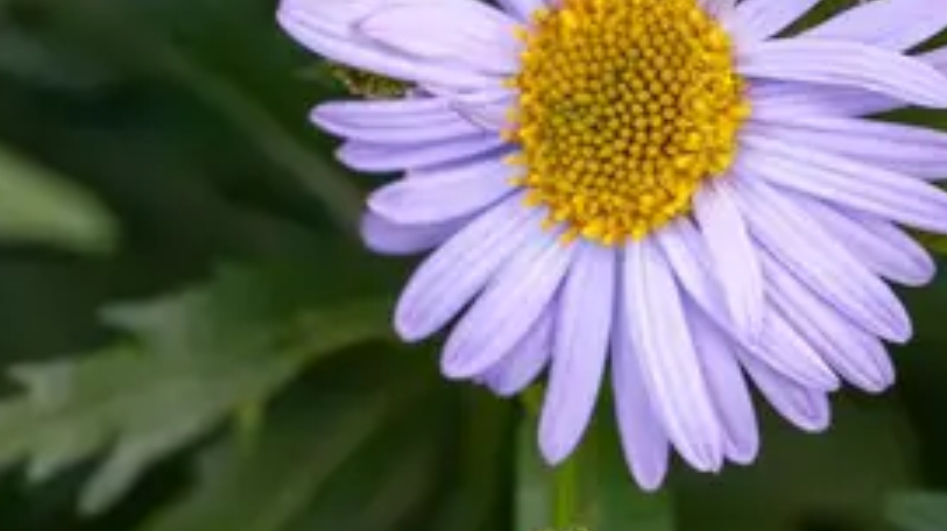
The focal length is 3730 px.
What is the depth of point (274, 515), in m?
0.206
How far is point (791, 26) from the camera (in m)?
0.182
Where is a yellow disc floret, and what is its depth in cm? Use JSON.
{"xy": [623, 106], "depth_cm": 17.9}
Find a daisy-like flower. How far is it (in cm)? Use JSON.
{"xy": [644, 134], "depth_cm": 17.9}
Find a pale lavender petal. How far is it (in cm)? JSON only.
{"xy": [861, 190], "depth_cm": 17.6}
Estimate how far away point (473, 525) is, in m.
0.207
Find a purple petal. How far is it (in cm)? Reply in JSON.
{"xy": [669, 354], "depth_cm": 17.7}
